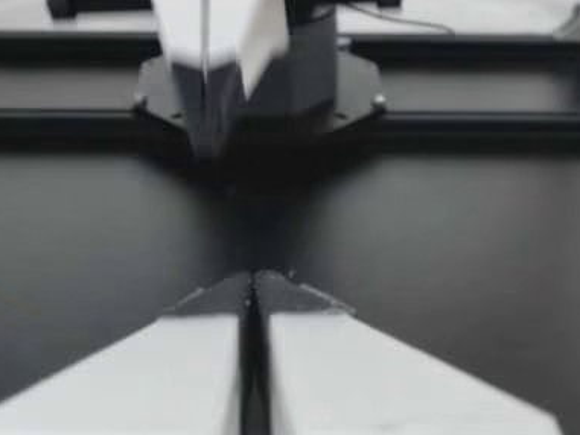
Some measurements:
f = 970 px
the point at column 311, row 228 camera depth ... 26 in
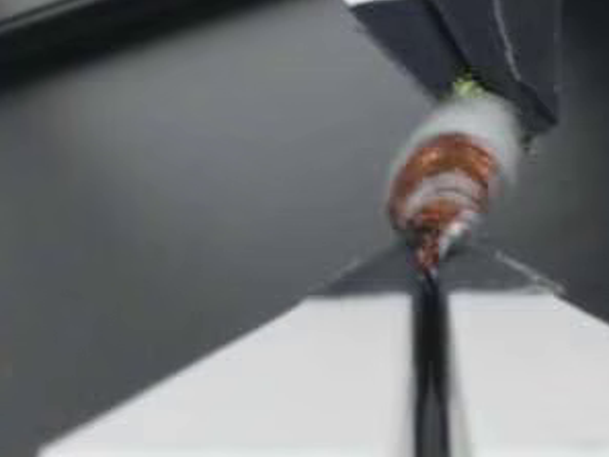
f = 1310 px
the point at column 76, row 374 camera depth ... 20 in
